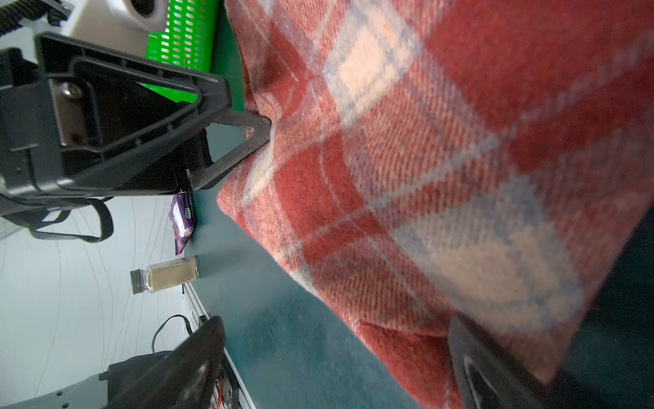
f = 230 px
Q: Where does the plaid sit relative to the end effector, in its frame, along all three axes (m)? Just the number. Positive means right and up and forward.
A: +0.041, +0.056, +0.013
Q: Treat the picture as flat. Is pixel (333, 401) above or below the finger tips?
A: below
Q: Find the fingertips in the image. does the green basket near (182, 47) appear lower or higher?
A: higher
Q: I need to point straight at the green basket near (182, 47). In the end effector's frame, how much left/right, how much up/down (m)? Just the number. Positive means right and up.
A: -0.195, +0.123
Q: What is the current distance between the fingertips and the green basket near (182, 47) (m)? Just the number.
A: 0.369
